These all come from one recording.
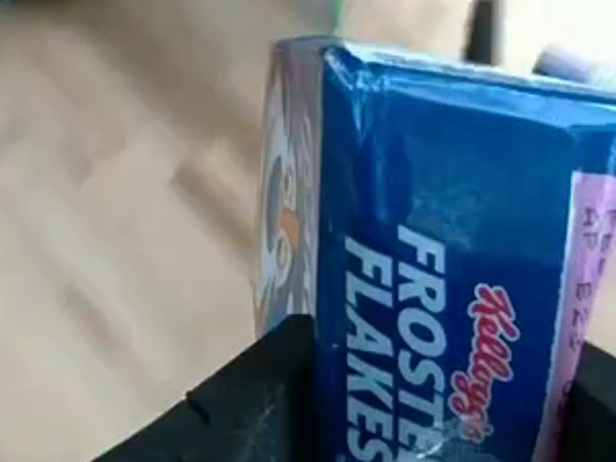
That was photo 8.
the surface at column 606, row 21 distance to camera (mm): 512
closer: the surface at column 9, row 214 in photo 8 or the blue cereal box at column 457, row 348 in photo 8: blue cereal box at column 457, row 348 in photo 8
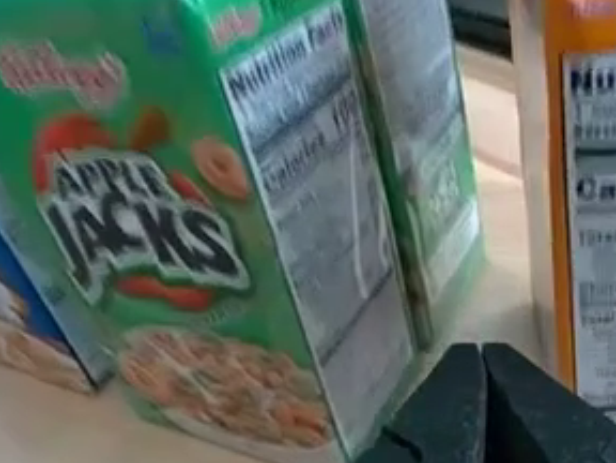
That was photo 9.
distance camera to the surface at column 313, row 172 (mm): 134
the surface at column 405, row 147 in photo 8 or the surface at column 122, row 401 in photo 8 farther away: surface at column 122, row 401 in photo 8
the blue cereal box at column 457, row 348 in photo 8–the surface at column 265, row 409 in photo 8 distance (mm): 24
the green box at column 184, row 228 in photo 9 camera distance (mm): 139
